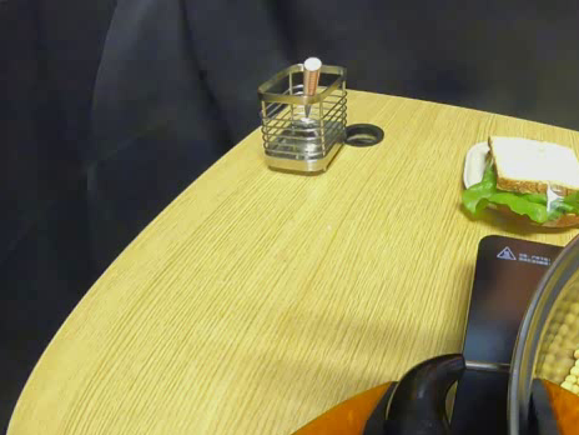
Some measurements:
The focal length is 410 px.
The camera sees the point at (x=322, y=308) at a depth of 13 inches.
In camera coordinates, the black induction cooktop @ (x=497, y=293) has a depth of 9 inches.
The point at (x=379, y=54) has a depth from the camera of 24 inches.
The depth of the point at (x=220, y=61) is 28 inches.
Compared with the point at (x=542, y=428), the point at (x=558, y=91) is farther from the lens by 16 inches.
The camera's distance to the point at (x=509, y=233) comes out to 14 inches.
